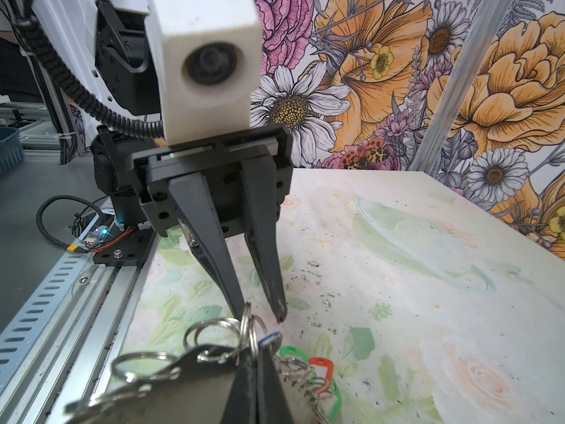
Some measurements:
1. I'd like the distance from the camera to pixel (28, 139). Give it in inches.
24.9 inches
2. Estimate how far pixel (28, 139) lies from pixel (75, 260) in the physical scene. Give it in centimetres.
62.0 centimetres
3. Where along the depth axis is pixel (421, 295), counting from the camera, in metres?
0.356 metres
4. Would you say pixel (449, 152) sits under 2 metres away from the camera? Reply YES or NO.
YES
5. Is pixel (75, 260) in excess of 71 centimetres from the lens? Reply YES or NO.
NO
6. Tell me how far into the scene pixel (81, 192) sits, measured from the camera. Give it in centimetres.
44.4 centimetres
